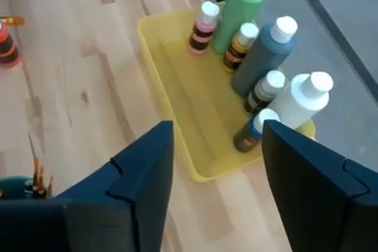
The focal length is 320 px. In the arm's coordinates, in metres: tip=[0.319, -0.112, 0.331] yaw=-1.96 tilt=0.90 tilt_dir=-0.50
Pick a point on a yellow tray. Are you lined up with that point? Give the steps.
Yellow tray: pixel (176, 95)
Going straight down, the gripper lands at: (164, 230)
Offset right in the image ≈ 0.009 m
Offset up in the image ≈ 0.192 m
Image right, in the arm's axes = (cos(yaw), sin(yaw)) = (cos(-1.96), sin(-1.96)) = (-0.379, -0.925)
Image up, in the arm's axes = (-sin(yaw), cos(yaw)) = (0.925, -0.379)
Move = offset right × image right + offset up × image up = 0.009 × (-0.379, -0.925) + 0.192 × (0.925, -0.379) = (0.174, -0.081) m
Goal = tip + move = (0.319, -0.112) + (0.174, -0.081) = (0.493, -0.193) m
Distance to move = √(0.174² + (-0.081)²) = 0.192 m
Lined up (within 0.02 m)? 0.192 ≥ 0.02, so no
